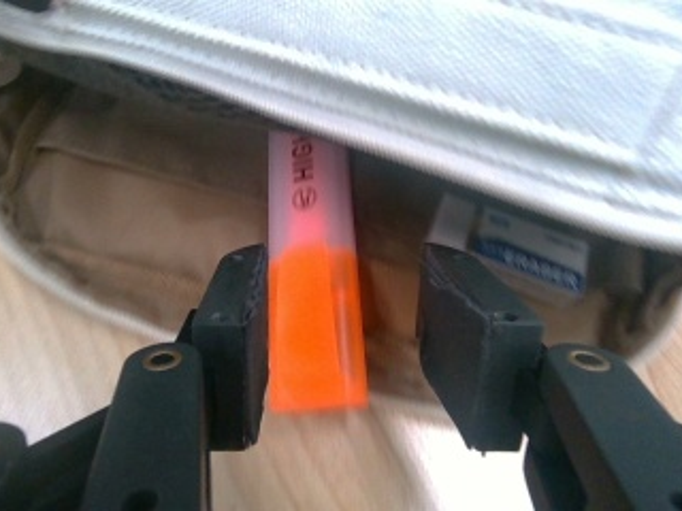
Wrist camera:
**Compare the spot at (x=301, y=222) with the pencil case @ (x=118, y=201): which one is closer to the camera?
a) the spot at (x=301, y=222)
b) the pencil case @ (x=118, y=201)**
a

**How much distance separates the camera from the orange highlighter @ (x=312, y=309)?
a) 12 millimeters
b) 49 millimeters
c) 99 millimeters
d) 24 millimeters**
c

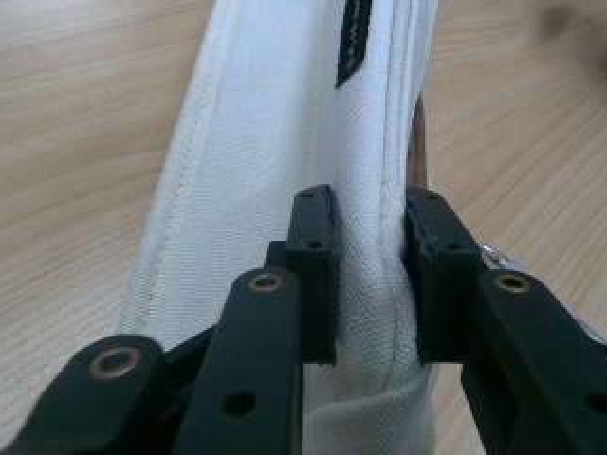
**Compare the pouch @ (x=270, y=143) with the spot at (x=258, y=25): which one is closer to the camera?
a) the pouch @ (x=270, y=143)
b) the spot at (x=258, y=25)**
a

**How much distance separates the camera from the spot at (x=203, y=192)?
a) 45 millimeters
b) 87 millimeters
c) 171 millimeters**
c

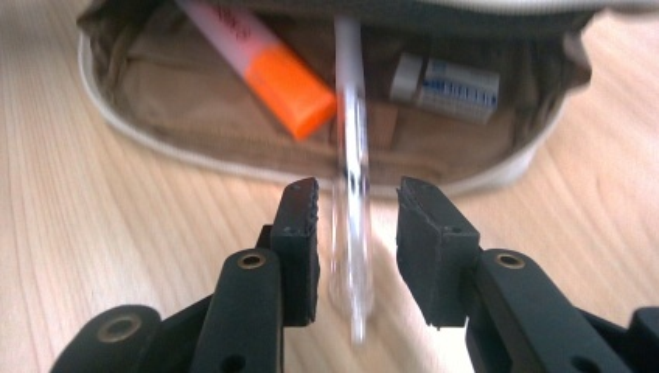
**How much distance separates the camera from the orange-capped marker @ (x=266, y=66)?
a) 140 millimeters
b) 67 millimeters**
a

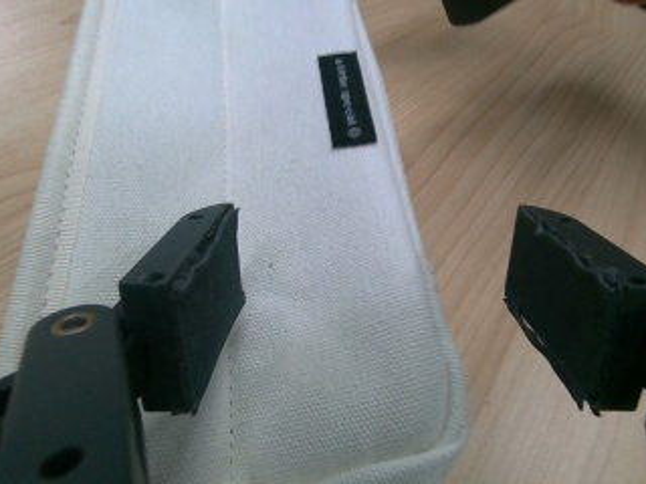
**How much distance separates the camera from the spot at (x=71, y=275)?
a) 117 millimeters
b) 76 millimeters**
a

